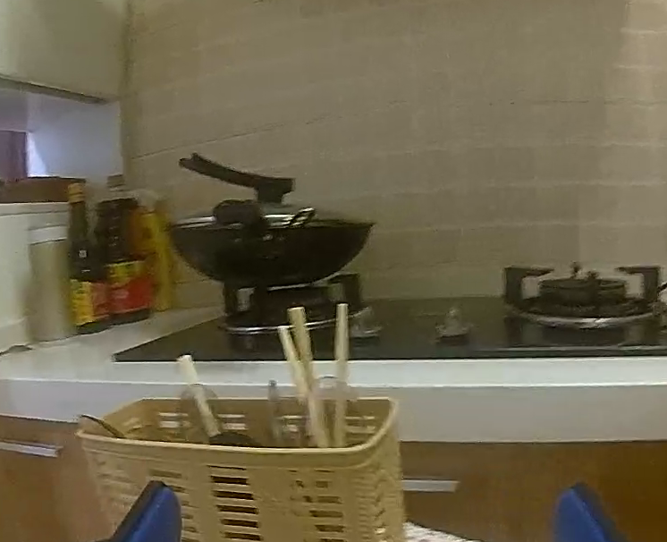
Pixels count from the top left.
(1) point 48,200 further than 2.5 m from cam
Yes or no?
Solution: No
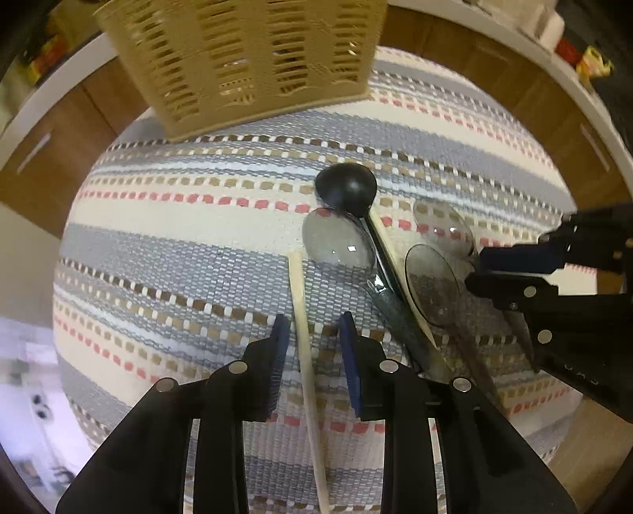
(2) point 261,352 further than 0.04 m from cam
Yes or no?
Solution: Yes
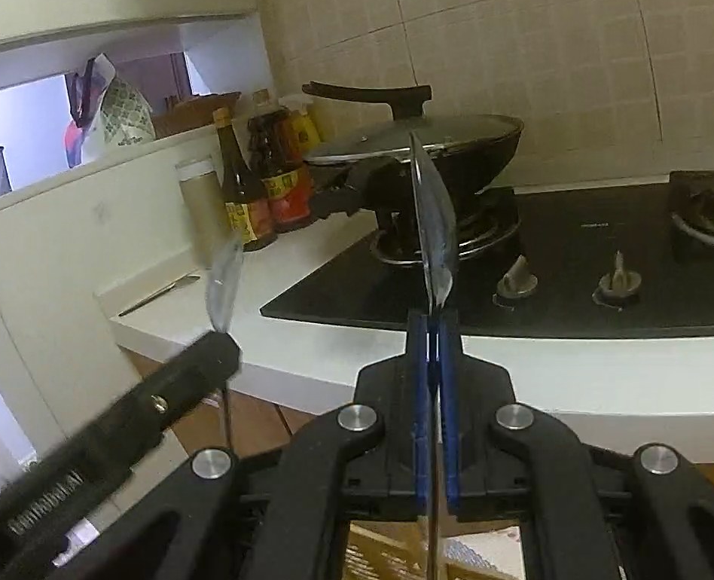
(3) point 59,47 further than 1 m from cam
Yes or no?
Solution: No
